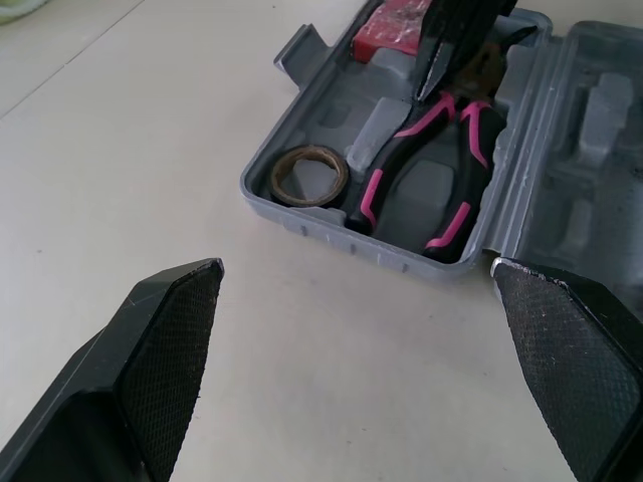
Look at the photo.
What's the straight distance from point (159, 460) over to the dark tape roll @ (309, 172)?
Estimated: 16.3 centimeters.

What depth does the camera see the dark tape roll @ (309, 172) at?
Its depth is about 21.0 centimeters.

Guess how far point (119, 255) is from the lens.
The depth is 20.3 centimeters.

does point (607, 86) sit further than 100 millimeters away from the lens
yes

